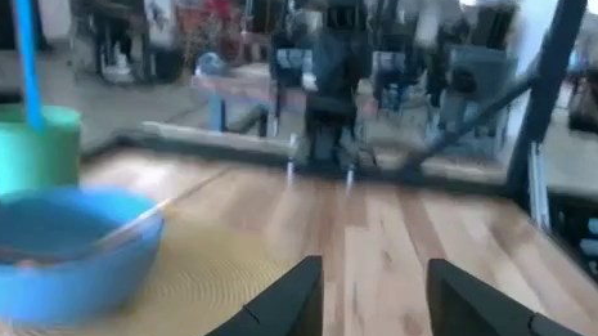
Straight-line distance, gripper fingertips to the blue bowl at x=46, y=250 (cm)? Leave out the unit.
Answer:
37.5
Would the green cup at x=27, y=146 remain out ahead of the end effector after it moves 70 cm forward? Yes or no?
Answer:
No.
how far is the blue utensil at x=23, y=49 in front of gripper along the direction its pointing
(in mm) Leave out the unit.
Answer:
243
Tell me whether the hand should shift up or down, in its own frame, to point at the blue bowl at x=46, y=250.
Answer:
down
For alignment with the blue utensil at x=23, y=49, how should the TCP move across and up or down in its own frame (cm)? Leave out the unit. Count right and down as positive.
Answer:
(-25.9, -6.1)
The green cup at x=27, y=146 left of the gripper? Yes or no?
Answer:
Yes.
